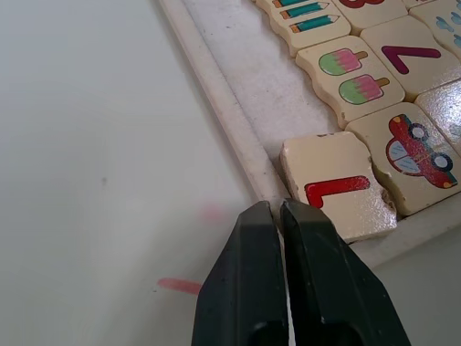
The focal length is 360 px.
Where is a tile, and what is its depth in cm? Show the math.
Position in the image: (329, 173)
Endpoints: (312, 136), (360, 238)
Apparent size = sqrt((360 - 312)^2 + (238 - 136)^2) = 113 px
Actual size: about 3.5 cm
Distance = focal length * actual size / apparent size = 360 * 3.5 / 113 = 11.2 cm
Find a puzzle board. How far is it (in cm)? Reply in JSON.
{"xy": [264, 101], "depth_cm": 12.8}
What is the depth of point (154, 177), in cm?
11.6
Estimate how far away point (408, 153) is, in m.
0.116
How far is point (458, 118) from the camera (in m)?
0.124
